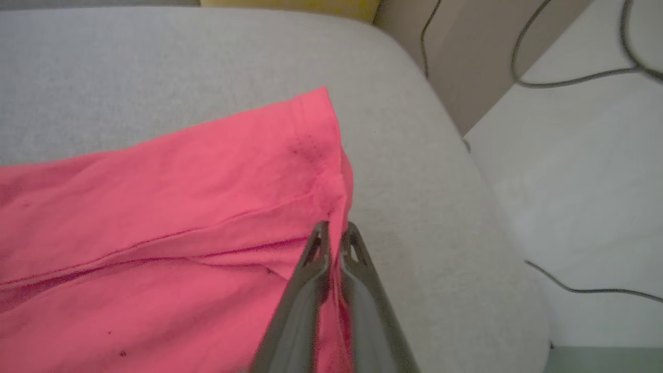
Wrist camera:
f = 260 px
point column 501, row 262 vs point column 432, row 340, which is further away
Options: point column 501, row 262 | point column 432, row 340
point column 501, row 262
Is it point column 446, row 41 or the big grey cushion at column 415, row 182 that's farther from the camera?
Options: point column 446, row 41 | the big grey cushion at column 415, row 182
point column 446, row 41
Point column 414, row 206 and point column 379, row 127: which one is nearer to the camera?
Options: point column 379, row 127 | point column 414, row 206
point column 414, row 206
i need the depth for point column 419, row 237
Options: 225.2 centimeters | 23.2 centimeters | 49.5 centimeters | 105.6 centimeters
23.2 centimeters
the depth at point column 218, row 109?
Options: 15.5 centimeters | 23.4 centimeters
23.4 centimeters
